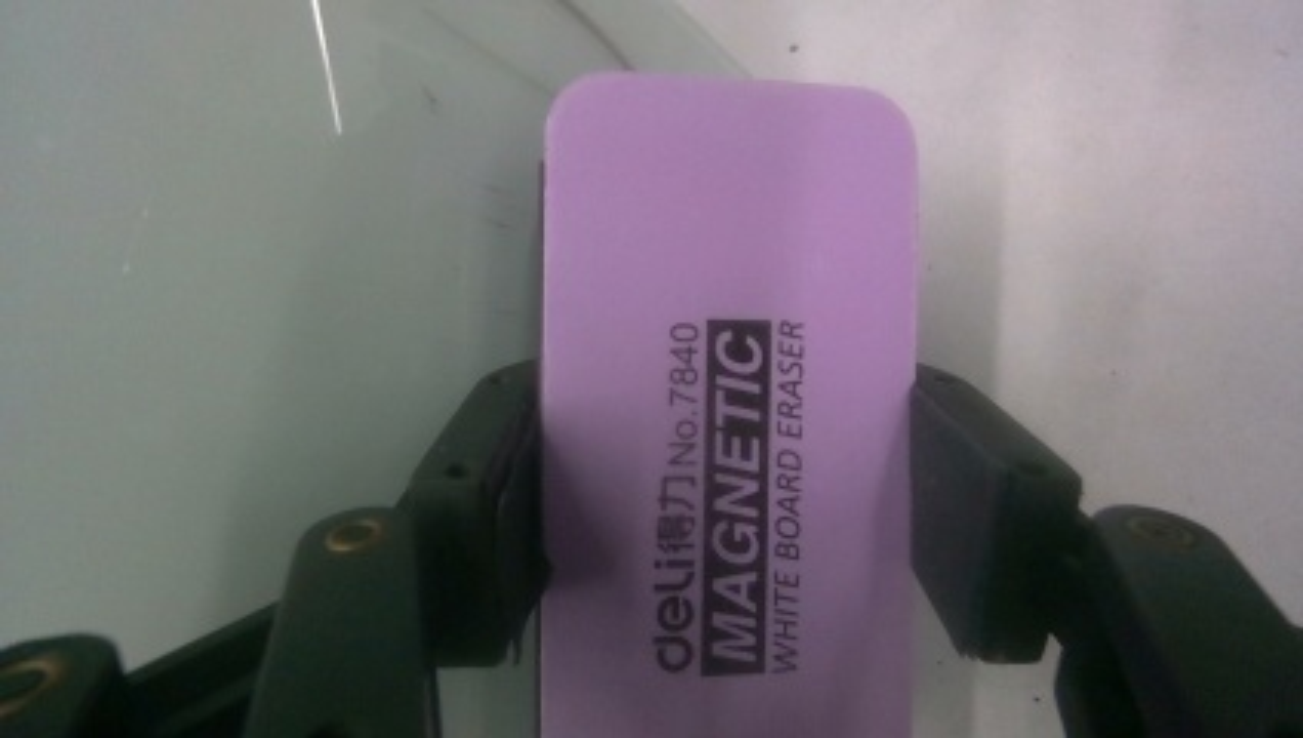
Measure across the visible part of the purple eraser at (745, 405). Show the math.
Real size: about 4.4 cm
Endpoints: (542, 405), (908, 405)
Size in pixels = 908 - 542 = 366 px
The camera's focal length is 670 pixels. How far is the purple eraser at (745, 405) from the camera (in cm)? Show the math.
Depth = focal length * real size / size in pixels = 670 * 4.4 / 366 = 8.1 cm
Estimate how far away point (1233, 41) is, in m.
0.134
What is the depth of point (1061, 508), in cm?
6.4
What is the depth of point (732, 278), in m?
0.079
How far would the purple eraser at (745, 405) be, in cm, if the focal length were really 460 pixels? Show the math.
Depth = focal length * real size / size in pixels = 460 * 4.4 / 366 = 5.5 cm
